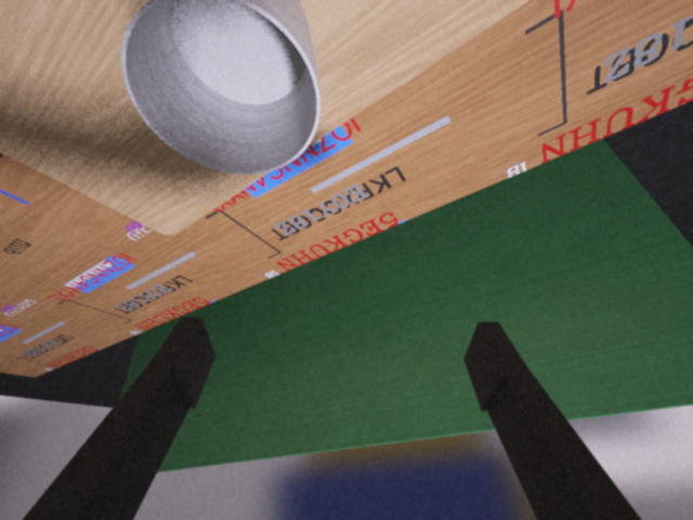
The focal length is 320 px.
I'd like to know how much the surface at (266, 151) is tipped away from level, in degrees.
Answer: 88 deg
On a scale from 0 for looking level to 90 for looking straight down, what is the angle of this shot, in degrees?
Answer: 34 deg
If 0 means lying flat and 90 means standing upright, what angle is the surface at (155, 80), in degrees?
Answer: 87 deg
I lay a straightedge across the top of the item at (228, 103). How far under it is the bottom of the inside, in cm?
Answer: 8 centimeters
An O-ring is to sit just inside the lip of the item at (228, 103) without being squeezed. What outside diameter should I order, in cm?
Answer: 11 centimeters
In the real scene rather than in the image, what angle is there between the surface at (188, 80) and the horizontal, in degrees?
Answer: 85 deg
